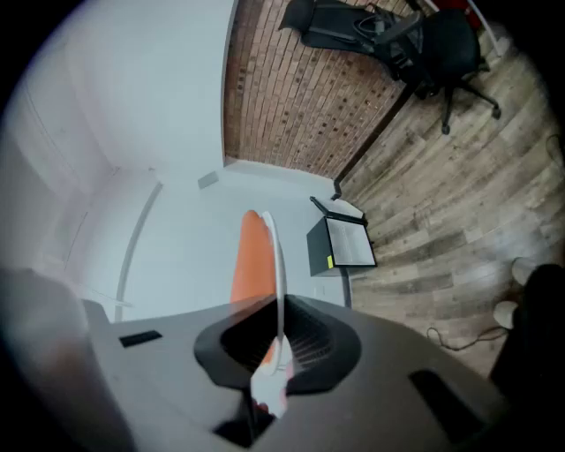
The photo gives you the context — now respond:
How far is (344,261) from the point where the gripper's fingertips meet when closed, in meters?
0.94

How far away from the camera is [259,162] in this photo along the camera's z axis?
55.16 inches

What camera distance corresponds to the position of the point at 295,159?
135.5cm

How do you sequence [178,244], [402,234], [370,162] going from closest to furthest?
[402,234]
[178,244]
[370,162]

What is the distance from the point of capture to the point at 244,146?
1.21m

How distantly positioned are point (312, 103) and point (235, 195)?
110.3cm

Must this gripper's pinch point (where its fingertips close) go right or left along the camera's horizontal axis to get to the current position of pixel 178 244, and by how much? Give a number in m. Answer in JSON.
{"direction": "left", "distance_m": 0.876}

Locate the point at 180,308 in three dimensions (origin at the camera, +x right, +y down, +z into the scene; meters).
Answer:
(-0.769, 0.616, 0.750)

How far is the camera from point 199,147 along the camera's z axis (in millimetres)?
1002

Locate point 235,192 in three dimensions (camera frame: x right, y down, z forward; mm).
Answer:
(-508, -357, 1330)

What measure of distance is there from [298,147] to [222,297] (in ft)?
4.95

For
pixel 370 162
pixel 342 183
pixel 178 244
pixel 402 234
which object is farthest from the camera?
pixel 342 183

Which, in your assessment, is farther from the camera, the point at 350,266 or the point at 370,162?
the point at 370,162

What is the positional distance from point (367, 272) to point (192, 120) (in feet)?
6.42

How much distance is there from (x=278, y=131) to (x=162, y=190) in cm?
132.5

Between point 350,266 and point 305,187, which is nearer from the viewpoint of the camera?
point 350,266

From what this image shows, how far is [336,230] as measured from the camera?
3.410 ft

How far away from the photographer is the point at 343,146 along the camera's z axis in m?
1.17

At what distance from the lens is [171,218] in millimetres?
1019

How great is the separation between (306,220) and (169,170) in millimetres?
1562

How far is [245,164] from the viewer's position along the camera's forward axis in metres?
1.34

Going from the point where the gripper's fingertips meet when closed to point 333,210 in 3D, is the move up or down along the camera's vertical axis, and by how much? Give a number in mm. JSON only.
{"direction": "up", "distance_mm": 182}

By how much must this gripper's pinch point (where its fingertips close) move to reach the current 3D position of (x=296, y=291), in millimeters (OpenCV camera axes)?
(112, 501, 946)

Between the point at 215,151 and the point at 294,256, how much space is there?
3.981ft

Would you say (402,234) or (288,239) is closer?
(402,234)

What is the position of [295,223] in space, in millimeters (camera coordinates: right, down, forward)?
(118, -23, 1348)

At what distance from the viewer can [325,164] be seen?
1394 millimetres
